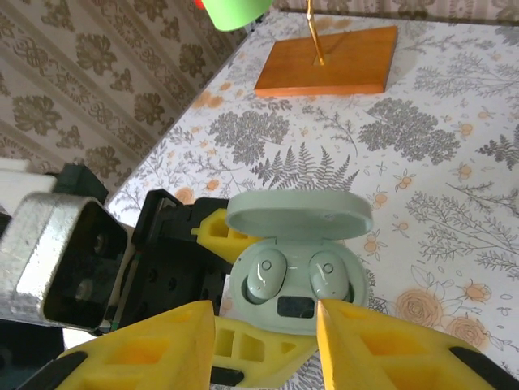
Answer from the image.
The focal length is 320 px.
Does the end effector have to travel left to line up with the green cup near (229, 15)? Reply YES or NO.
YES
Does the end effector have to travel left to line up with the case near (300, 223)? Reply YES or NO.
NO
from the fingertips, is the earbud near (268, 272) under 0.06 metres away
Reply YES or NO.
YES
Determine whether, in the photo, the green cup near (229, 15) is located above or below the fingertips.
above
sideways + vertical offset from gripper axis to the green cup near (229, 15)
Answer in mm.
34 millimetres to the left and 103 millimetres up
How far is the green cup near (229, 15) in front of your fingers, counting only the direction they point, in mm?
324 millimetres
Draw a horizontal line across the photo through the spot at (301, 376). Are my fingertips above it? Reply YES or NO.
YES
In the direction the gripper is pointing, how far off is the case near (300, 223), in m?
0.041 metres
